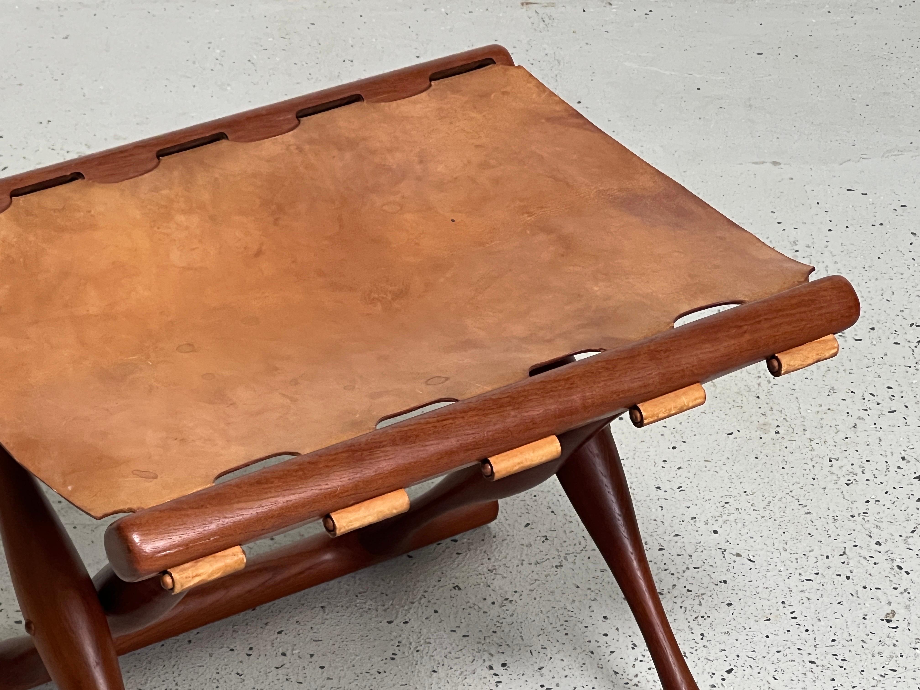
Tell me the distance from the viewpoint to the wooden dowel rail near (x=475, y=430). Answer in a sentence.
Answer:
Looking through the camera, the wooden dowel rail near (x=475, y=430) is about 39.9 in away.
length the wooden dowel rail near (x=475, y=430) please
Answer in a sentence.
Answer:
End to end, the wooden dowel rail near (x=475, y=430) spans about 16.5 in.
